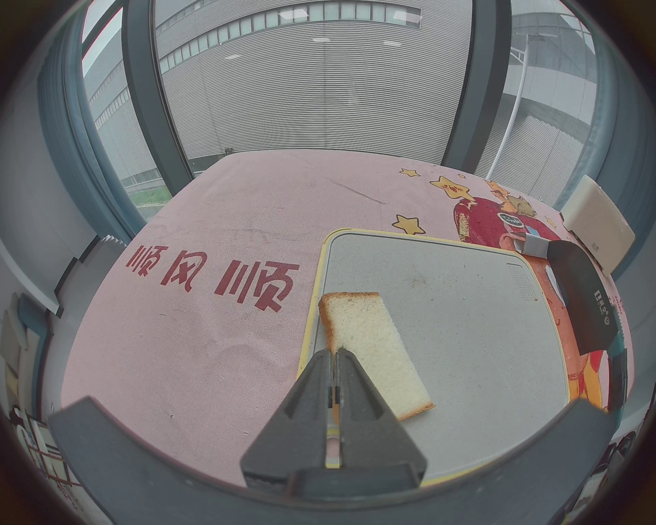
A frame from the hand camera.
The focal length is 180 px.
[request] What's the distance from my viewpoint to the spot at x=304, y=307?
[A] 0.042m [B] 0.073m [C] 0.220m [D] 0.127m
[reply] D
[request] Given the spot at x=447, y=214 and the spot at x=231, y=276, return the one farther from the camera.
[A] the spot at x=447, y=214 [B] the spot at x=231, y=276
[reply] A
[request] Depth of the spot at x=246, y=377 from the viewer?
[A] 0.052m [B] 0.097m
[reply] B
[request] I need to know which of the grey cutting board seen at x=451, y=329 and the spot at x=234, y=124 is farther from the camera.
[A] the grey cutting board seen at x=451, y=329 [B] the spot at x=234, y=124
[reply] B
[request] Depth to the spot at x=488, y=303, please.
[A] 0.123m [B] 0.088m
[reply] A
